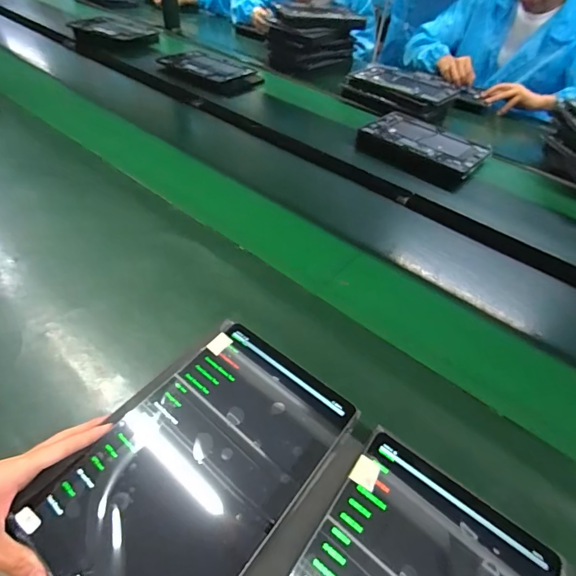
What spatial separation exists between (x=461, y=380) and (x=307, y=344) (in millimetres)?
184

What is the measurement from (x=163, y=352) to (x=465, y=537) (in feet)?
1.144

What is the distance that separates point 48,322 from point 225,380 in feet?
0.803

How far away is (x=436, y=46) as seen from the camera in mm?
1158

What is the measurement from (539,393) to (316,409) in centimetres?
26.1

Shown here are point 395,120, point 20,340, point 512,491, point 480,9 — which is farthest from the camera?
point 480,9

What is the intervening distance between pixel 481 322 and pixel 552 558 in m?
0.259

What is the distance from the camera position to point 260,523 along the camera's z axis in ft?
0.997

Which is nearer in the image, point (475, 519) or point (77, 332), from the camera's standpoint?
point (475, 519)

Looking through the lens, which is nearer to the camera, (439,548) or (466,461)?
(439,548)

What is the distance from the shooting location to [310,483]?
0.326m

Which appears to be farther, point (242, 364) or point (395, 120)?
point (395, 120)

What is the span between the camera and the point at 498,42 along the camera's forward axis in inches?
46.45

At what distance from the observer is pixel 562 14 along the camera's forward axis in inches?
40.05

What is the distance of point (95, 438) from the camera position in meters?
0.336

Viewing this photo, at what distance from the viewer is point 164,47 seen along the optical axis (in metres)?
1.229

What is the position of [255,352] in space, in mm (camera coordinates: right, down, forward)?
(-35, 70, 411)

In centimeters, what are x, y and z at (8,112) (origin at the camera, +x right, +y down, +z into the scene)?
(-60.1, -37.7, 81.6)

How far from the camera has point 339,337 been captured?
18.80 inches

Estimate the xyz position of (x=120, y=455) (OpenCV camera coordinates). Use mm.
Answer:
(-147, 146, 332)

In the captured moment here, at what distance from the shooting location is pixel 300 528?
0.996 feet

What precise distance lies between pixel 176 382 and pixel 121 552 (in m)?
0.142

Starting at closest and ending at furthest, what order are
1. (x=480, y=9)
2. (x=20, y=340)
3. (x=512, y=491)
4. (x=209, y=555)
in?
1. (x=209, y=555)
2. (x=512, y=491)
3. (x=20, y=340)
4. (x=480, y=9)
